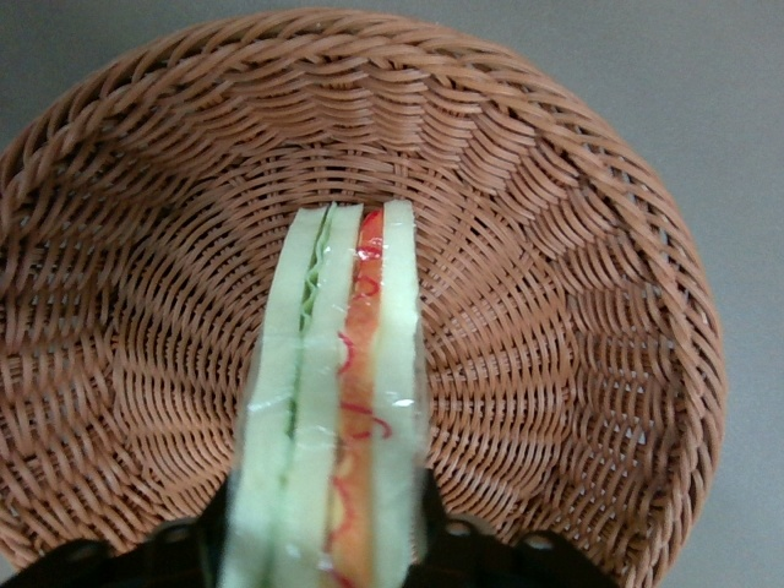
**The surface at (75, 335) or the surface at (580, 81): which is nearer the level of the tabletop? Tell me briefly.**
The surface at (580, 81) is lower.

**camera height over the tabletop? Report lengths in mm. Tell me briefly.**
It's 219 millimetres up.

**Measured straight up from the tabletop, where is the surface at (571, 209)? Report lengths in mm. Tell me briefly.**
It's 33 millimetres up.

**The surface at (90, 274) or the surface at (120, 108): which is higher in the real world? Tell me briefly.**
It's the surface at (120, 108).

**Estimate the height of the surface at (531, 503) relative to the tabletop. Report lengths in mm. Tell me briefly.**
It's 16 millimetres up.

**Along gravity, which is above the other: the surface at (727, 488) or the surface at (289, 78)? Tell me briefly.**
The surface at (289, 78) is higher.

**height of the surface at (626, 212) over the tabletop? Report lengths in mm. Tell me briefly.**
Its height is 49 millimetres.

